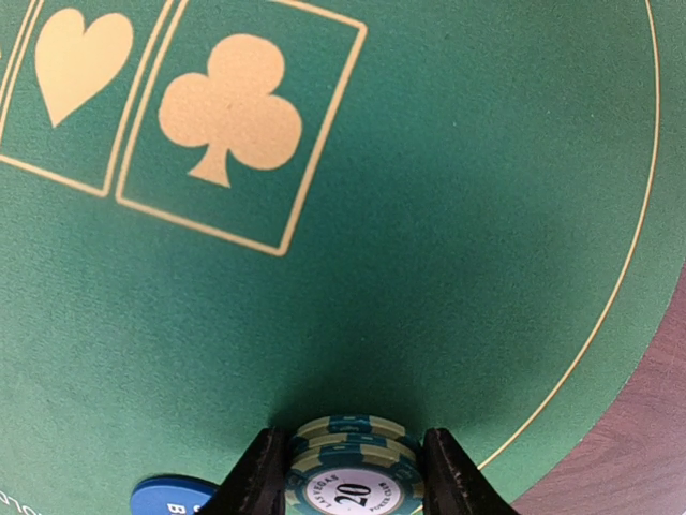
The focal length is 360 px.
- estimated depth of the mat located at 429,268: 85 millimeters
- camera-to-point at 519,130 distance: 79 millimeters
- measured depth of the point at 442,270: 85 millimeters
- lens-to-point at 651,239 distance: 92 millimeters
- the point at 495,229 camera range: 84 millimeters
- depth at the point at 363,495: 82 millimeters
